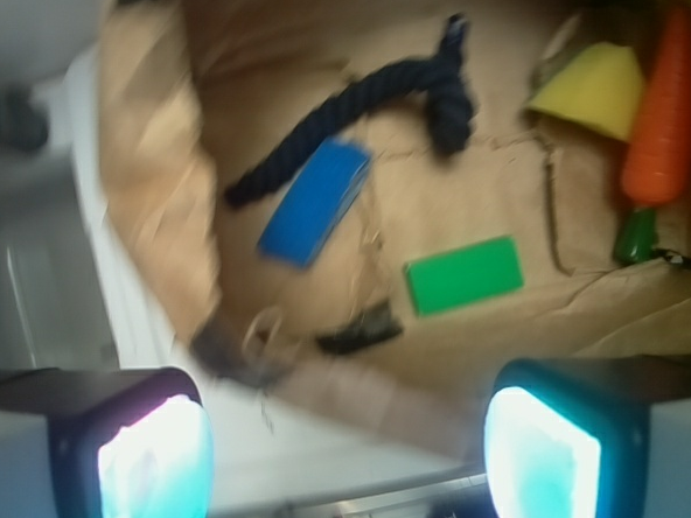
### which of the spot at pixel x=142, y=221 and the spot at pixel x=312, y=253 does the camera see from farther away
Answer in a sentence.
Between the spot at pixel x=142, y=221 and the spot at pixel x=312, y=253, the object deeper in the scene is the spot at pixel x=312, y=253.

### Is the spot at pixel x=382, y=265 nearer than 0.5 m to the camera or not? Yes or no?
Yes.

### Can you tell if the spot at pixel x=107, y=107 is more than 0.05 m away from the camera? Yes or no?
Yes.

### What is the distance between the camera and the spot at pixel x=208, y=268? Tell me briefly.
The spot at pixel x=208, y=268 sits 0.109 m from the camera.

